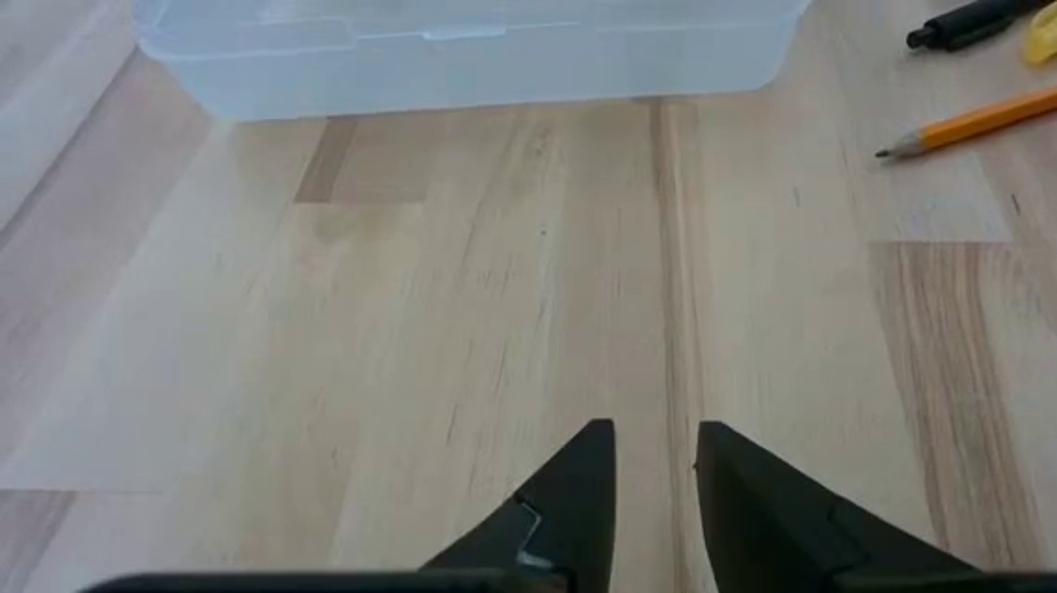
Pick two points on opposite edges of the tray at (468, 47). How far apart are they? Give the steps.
Actual size ≈ 21.4 cm
Edge pixels: (157, 60), (782, 60)
Size in the image = 782 - 157 = 625 px
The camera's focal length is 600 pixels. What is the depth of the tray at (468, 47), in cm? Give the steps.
Distance from the camera = focal length · actual size / size in the image = 600 · 21.4 / 625 = 20.5 cm
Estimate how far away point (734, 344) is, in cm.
16.1
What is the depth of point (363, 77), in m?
0.210
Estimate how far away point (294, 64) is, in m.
0.208
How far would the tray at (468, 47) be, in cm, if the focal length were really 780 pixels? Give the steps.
Distance from the camera = focal length · actual size / size in the image = 780 · 21.4 / 625 = 26.7 cm
